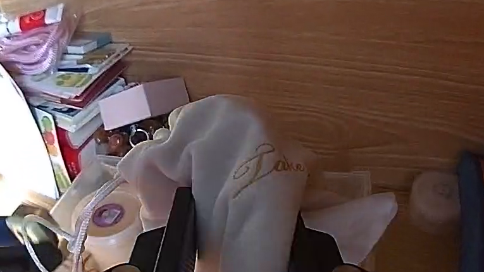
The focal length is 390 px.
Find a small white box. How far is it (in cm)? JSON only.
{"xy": [140, 102], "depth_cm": 35.7}
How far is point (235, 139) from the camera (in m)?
0.117
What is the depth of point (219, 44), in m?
0.371
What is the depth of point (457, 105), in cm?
30.6
